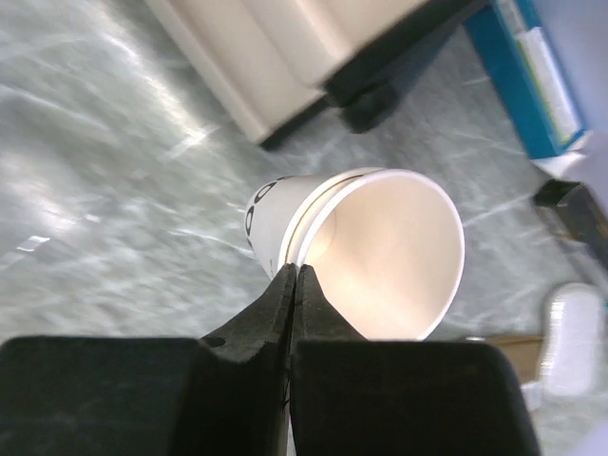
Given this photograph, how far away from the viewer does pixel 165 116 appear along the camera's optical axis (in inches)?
13.15

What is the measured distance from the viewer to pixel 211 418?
0.129 feet

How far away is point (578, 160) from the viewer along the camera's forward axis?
0.43 metres

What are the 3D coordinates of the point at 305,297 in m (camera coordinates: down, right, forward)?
(0.020, -0.002, 0.105)

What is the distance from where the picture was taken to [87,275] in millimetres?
330

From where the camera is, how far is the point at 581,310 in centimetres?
46.4

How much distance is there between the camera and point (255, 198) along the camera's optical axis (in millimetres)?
242

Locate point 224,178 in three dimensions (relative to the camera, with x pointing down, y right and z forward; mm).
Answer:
(-45, -81, 353)

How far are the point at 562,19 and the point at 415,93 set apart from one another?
15.8 centimetres

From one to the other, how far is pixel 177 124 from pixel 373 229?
0.736ft

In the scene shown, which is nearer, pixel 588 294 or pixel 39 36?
pixel 39 36

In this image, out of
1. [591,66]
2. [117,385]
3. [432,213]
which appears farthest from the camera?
[591,66]

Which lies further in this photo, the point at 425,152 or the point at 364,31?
the point at 425,152

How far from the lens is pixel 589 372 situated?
47.8cm

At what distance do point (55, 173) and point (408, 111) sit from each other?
1.110 feet

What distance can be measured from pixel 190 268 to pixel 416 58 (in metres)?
0.28

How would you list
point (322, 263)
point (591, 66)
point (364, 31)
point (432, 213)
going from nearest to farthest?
point (364, 31), point (432, 213), point (322, 263), point (591, 66)

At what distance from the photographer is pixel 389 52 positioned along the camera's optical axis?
0.14m

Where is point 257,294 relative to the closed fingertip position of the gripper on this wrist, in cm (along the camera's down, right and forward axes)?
(5.0, -4.8, 22.3)

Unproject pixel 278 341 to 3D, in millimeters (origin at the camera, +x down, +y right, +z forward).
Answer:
(24, -7, 77)

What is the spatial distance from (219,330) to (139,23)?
13.19 inches

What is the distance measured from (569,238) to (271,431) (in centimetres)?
48.3

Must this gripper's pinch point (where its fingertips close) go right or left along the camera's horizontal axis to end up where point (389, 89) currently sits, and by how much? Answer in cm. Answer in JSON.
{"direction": "right", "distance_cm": 3.6}

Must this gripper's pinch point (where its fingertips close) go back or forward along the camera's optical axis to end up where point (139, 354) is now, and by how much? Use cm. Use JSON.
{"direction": "back", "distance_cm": 11.7}

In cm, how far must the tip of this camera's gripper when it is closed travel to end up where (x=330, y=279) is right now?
6.3

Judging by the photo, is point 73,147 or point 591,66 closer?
point 73,147

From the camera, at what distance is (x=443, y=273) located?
183mm
